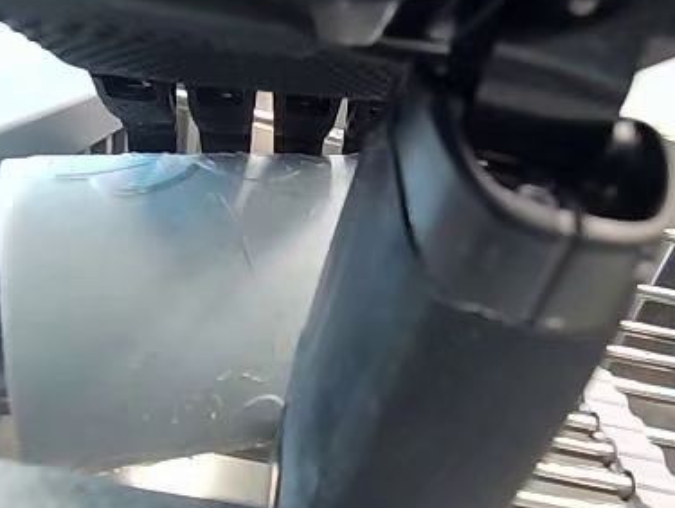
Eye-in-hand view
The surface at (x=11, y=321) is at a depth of 9.6 centimeters.
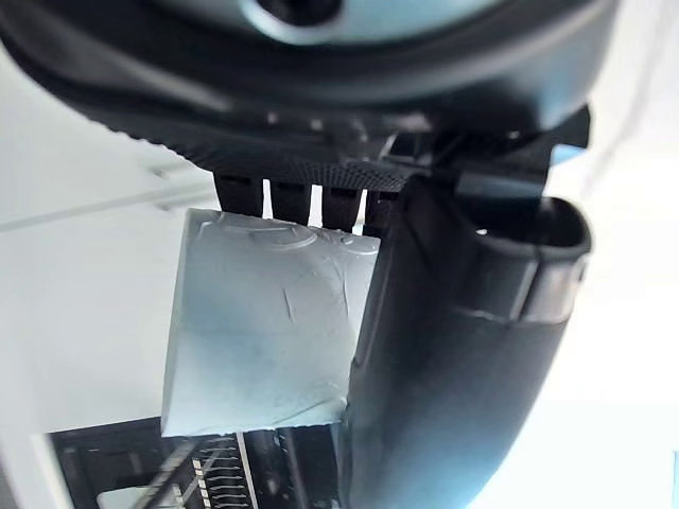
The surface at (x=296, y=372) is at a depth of 10.1 centimeters.
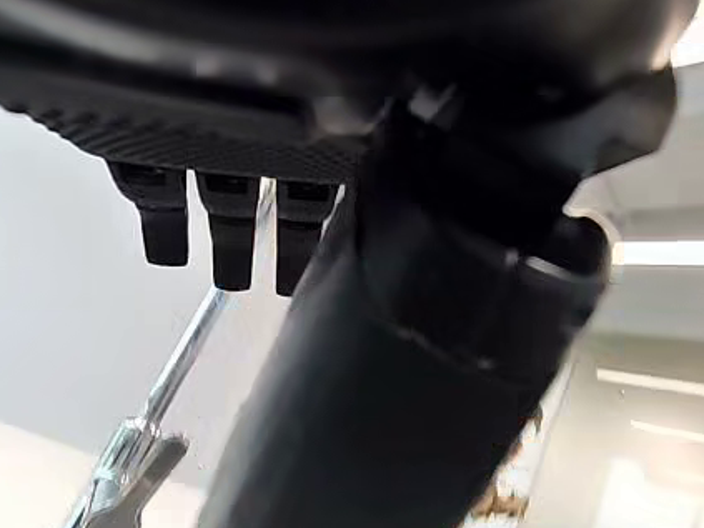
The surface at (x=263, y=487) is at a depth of 6.4 centimeters.
